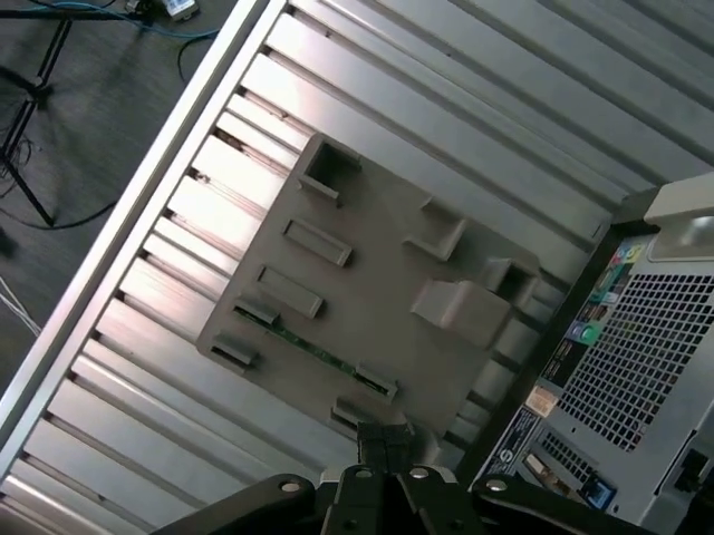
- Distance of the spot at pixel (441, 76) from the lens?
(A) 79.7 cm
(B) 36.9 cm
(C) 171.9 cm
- (B) 36.9 cm
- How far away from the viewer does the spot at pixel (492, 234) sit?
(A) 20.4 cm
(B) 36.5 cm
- (B) 36.5 cm
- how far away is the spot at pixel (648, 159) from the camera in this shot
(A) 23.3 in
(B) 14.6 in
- (B) 14.6 in
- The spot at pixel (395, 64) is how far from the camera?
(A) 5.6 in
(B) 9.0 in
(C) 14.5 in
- (C) 14.5 in
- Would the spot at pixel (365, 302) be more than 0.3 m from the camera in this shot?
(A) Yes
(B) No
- (A) Yes
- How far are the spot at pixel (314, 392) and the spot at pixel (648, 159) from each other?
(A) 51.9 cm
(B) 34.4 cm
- (B) 34.4 cm
